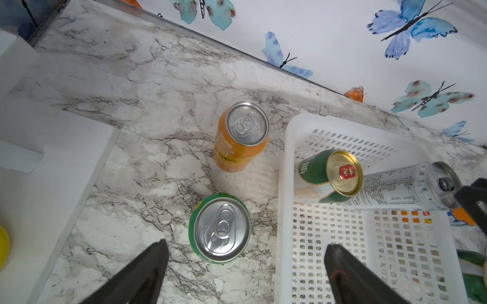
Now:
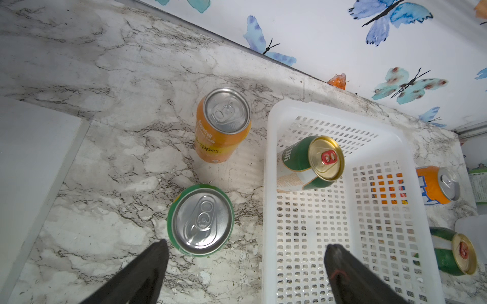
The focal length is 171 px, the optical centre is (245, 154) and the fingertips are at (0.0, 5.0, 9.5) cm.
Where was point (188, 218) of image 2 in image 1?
[208, 225]
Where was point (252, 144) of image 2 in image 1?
[267, 154]
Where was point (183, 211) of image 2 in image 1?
[204, 218]
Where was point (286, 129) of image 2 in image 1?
[302, 141]
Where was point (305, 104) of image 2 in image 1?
[323, 118]
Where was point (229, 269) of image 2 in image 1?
[242, 278]
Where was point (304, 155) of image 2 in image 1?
[322, 168]
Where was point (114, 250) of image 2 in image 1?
[135, 251]
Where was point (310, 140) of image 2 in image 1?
[328, 154]
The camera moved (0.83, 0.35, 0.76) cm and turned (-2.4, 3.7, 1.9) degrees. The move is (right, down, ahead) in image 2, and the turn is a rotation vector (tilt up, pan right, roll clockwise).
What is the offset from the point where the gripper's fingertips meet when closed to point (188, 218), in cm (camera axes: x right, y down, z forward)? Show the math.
In image 1: (208, 225)
Lens distortion: small
Corrected for the turn = (208, 225) rotated by (2.4, -3.7, -1.9) degrees = (199, 219)
Disparity in x = 199 - 188 = 11 px
Pixels from centre = 199 - 245 = -46 px
Depth = (focal length * move right - pixels from centre * move ahead) / disparity = (171 * 0.83 - (-46) * 0.76) / 11 = (141.93 - (-34.96)) / 11 = 176.89 / 11 = 16.1 cm
Right of the camera ~ -5.4 cm
Down from the camera ~ 5.6 cm
Offset = (right, down, depth) - fingertips = (-5.4, 5.6, 16.1) - (0.0, 5.0, 9.5) = (-5.4, 0.6, 6.6) cm
Would the fingertips close on that exact spot? no
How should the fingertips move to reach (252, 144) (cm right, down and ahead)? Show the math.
In image 1: (267, 154)
Lens distortion: small
Corrected for the turn = (267, 154) rotated by (2.4, -3.7, -1.9) degrees = (256, 146)
Disparity in x = 256 - 252 = 4 px, too small to triangulate
Estimated depth ~ 31.6 cm
Right of the camera = (x - centre x) * depth / focal length = (252 - 245) * 31.6 / 171 = 1.3 cm
Down from the camera = (y - centre y) * depth / focal length = (144 - 154) * 31.6 / 171 = -1.8 cm
Offset = (right, down, depth) - fingertips = (1.3, -1.8, 31.6) - (0.0, 5.0, 9.5) = (1.3, -6.8, 22.1) cm
Would the fingertips close on that exact spot? no
